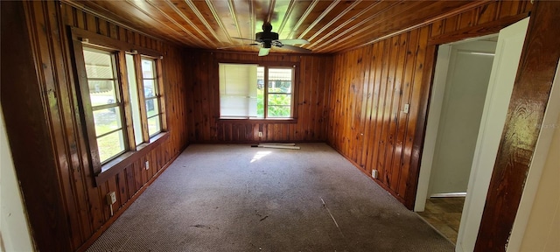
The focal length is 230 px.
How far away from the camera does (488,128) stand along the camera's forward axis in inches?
66.9

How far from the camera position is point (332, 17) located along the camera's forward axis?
7.28 feet

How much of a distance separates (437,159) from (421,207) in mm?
661

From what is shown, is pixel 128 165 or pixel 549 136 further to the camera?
pixel 128 165

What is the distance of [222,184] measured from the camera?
3.22 meters

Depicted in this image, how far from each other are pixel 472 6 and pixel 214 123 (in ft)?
15.2

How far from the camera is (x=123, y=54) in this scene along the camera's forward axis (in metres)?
2.53

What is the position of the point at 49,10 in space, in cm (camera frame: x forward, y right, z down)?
(166, -169, -84)

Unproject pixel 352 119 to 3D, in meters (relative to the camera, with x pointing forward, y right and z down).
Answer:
(4.25, 1.35, -0.12)

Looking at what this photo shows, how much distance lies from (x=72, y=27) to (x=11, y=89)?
0.69 metres

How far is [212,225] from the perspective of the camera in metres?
2.31

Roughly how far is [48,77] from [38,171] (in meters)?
0.68

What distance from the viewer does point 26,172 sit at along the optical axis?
1580 mm

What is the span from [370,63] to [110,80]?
3491 millimetres

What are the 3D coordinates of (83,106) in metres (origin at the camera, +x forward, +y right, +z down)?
(1.95, -1.69, -0.17)

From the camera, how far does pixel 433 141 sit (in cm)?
247

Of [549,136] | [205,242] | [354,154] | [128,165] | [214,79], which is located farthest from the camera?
[214,79]

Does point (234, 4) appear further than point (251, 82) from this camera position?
No

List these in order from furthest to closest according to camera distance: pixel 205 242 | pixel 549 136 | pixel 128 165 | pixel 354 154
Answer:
pixel 354 154 → pixel 128 165 → pixel 205 242 → pixel 549 136

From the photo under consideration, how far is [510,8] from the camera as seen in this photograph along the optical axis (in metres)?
1.63

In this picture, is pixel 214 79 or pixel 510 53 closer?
pixel 510 53

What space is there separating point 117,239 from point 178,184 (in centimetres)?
113

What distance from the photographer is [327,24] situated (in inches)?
97.5
